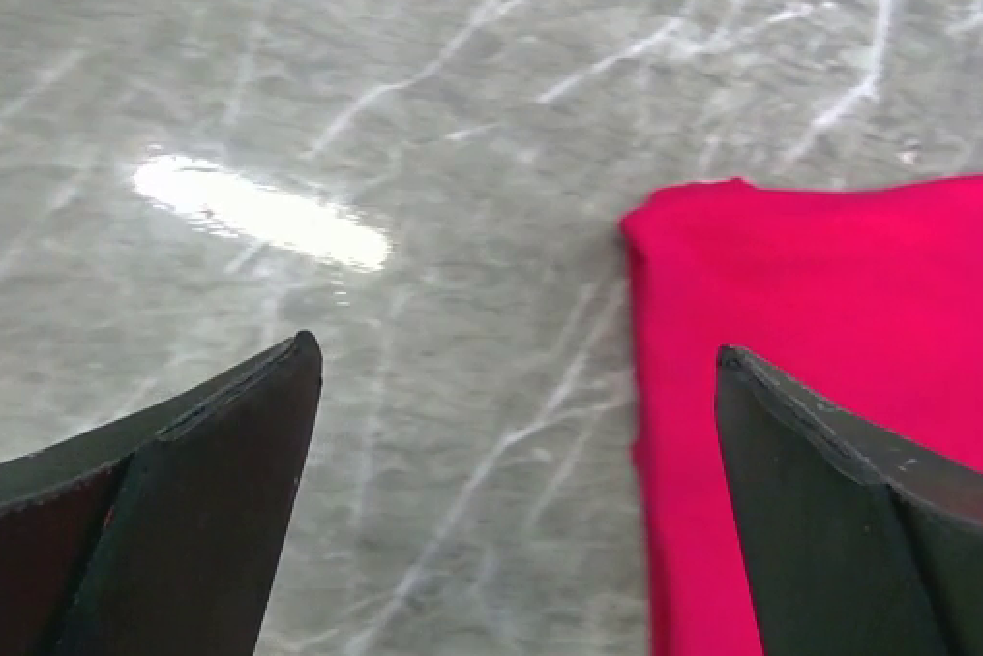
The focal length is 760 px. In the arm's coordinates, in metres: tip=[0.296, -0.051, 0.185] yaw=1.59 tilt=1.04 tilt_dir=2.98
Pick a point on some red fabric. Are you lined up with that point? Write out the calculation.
Red fabric: pixel (916, 302)
Going straight down, the gripper lands at: (414, 365)
Offset right in the picture ≈ 0.238 m
Offset up in the picture ≈ 0.032 m
Picture right, in the arm's axes = (cos(yaw), sin(yaw)) = (cos(1.59), sin(1.59)) = (-0.019, 1.000)
Picture up, in the arm's axes = (-sin(yaw), cos(yaw)) = (-1.000, -0.019)
Move = offset right × picture right + offset up × picture up = 0.238 × (-0.019, 1.000) + 0.032 × (-1.000, -0.019) = (-0.037, 0.237) m
Target = tip + move = (0.296, -0.051) + (-0.037, 0.237) = (0.259, 0.186) m
Distance to move = √((-0.037)² + 0.237²) = 0.240 m
Lined up (within 0.02 m)? 0.240 ≥ 0.02, so no
